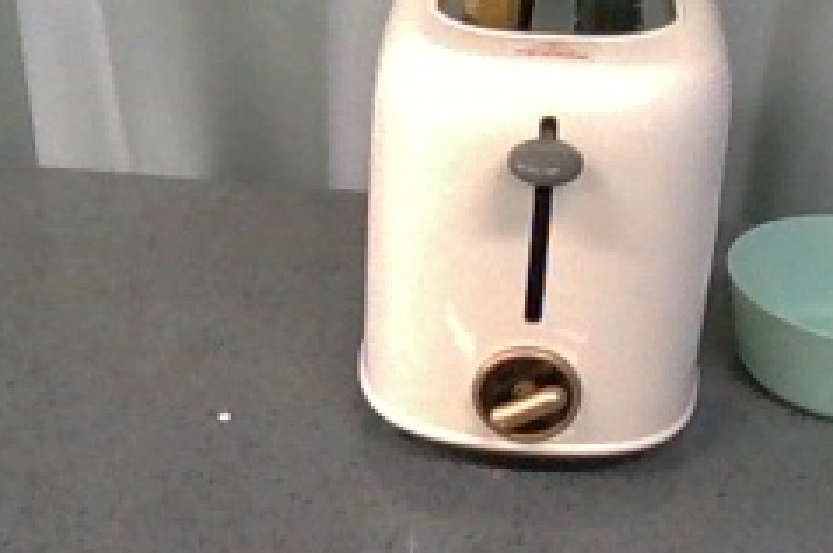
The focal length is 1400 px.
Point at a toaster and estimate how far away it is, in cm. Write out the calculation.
Position in the image: (547, 155)
Opposite edges: (369, 172), (714, 199)
Span in pixels = √((714 − 369)² + (199 − 172)²) = 346 px
True span ≈ 12.1 cm
Distance = focal length × true span ÷ span in pixels = 1400 × 12.1 ÷ 346 = 49.0 cm
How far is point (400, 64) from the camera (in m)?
0.481
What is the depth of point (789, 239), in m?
0.642
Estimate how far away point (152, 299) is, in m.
0.673
